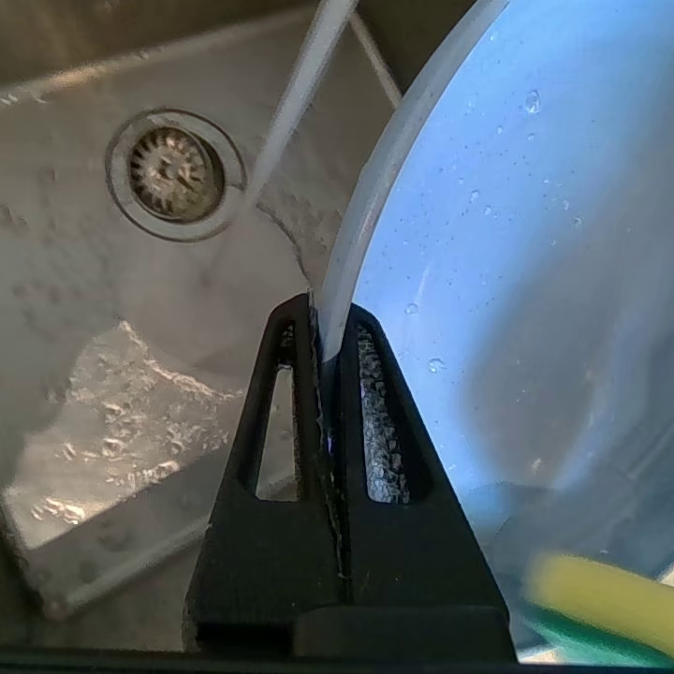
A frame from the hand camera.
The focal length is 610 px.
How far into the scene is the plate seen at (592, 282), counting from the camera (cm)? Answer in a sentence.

From the viewpoint of this photo, the plate seen at (592, 282) is 18.1 cm away.

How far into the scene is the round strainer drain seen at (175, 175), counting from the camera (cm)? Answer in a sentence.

From the viewpoint of this photo, the round strainer drain seen at (175, 175) is 51.7 cm away.

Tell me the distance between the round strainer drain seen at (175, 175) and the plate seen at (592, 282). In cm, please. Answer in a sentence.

The actual distance between the round strainer drain seen at (175, 175) and the plate seen at (592, 282) is close to 39.6 cm.

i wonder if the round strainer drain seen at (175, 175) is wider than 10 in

No

